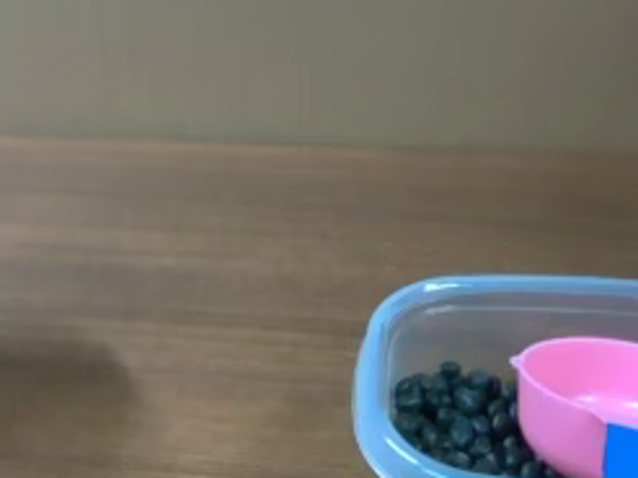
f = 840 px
* **viewer distance to the spot at (386, 365):** 29.7 centimetres
* **the spot at (231, 233) z-depth:** 51.7 centimetres
* **measured depth of the spot at (135, 277):** 47.5 centimetres
* **lens-to-spot at (541, 365) distance:** 31.7 centimetres
* **the spot at (634, 68) camera range:** 58.3 centimetres
